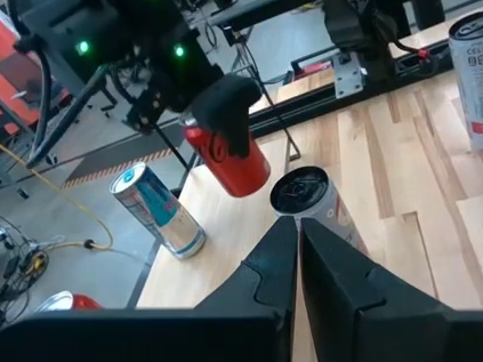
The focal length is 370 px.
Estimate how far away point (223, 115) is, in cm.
34.4
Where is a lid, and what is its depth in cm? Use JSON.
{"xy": [299, 188], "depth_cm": 31.9}
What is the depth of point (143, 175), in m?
0.434
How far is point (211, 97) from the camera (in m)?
0.340
